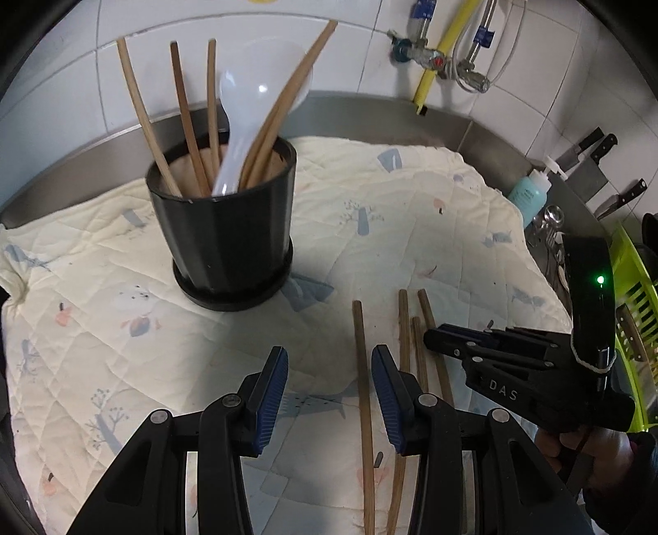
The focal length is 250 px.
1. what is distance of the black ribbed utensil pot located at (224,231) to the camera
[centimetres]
about 13.3 centimetres
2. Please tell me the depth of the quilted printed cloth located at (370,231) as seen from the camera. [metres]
about 0.276 metres
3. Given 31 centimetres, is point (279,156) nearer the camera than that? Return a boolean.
true
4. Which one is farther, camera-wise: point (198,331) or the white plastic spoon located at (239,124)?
point (198,331)
